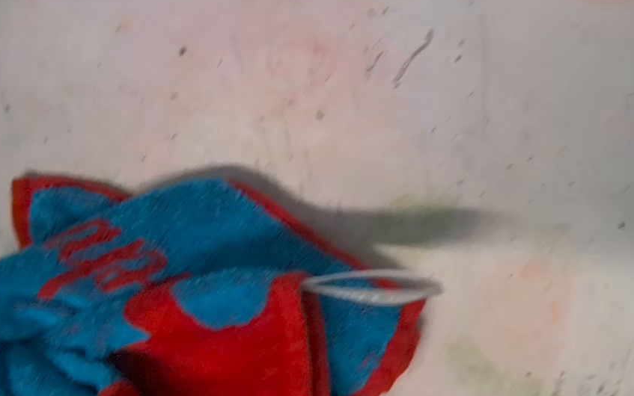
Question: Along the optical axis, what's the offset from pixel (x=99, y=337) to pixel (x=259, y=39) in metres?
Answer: 0.041 meters

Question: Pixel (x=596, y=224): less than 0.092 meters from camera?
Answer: Nope

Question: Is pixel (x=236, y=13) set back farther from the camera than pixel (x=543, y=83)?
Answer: Yep

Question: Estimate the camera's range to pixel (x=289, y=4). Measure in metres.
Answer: 0.263 meters

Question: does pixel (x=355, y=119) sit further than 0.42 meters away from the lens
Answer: Nope

